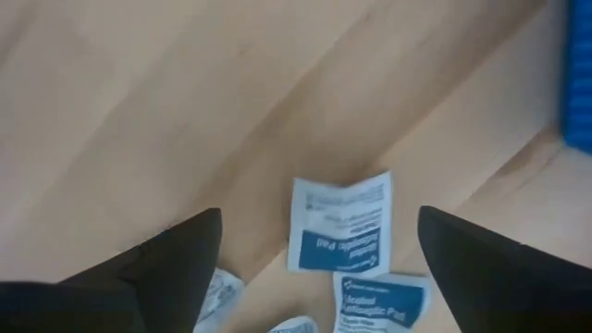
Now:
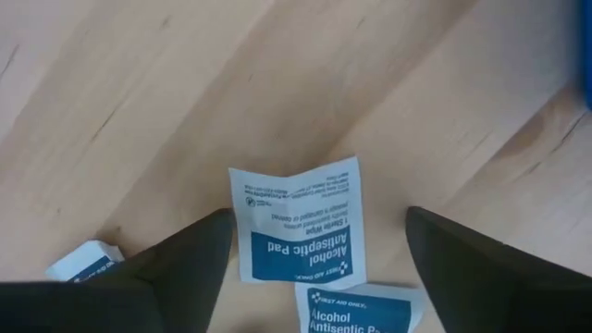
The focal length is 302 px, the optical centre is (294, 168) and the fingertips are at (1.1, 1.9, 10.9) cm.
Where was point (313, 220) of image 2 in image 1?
[357, 222]
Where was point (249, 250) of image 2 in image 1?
[299, 245]
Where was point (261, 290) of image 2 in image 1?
[305, 278]
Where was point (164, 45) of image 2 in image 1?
[240, 71]
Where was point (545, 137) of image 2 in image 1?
[532, 161]
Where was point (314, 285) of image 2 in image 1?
[348, 274]
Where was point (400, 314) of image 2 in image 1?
[414, 298]
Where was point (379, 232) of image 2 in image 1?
[402, 232]
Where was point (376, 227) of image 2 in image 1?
[400, 228]
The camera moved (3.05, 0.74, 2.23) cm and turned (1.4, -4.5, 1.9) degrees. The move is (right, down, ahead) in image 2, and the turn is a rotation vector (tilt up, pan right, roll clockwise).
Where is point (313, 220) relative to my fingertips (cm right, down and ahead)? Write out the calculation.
Same point in image 1: (357, 222)
Lens distortion: small
Without the rotation = (357, 222) rotated by (-1.4, 4.5, -1.9) degrees = (385, 228)
Shift in x = 385 - 313 = 72 px
Pixels from centre = 385 - 294 = 91 px
Depth = (focal length · move right - pixels from centre · move ahead) / shift = (302 · 3.05 - 91 · 2.23) / 72 = (921.1 - 202.93) / 72 = 718.17 / 72 = 10.0 cm
Right of the camera = (x - centre x) · depth / focal length = (313 - 294) · 10.0 / 302 = 0.6 cm
Down from the camera = (y - centre y) · depth / focal length = (220 - 168) · 10.0 / 302 = 1.7 cm
From the fingertips = (right, down, depth) - fingertips = (0.6, 1.7, 10.0) - (1.1, 1.9, 10.9) = (-0.5, -0.2, -0.9) cm
Between the fingers? yes
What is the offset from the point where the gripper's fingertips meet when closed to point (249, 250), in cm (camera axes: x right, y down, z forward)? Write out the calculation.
Same point in image 1: (299, 245)
Lens distortion: small
Without the rotation = (299, 245) rotated by (-1.4, 4.5, -1.9) degrees = (326, 253)
Shift in x = 326 - 249 = 77 px
Pixels from centre = 326 - 294 = 32 px
Depth = (focal length · move right - pixels from centre · move ahead) / shift = (302 · 3.05 - 32 · 2.23) / 77 = (921.1 - 71.36) / 77 = 849.74 / 77 = 11.0 cm
Right of the camera = (x - centre x) · depth / focal length = (249 - 294) · 11.0 / 302 = -1.6 cm
Down from the camera = (y - centre y) · depth / focal length = (250 - 168) · 11.0 / 302 = 3.0 cm
From the fingertips = (right, down, depth) - fingertips = (-1.6, 3.0, 11.0) - (1.1, 1.9, 10.9) = (-2.7, 1.1, 0.1) cm
Between the fingers? maybe
